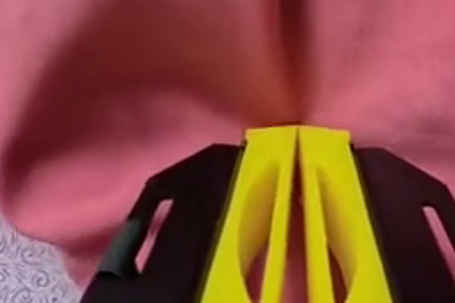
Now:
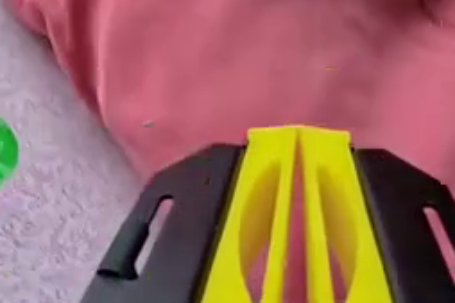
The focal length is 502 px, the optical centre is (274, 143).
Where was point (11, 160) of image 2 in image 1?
out of view
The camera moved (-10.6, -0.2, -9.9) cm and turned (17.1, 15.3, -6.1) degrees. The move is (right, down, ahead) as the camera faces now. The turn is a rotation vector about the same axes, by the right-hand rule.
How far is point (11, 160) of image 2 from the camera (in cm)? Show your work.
In image 1: out of view, so can't triangulate
Depth ≈ 22.2 cm
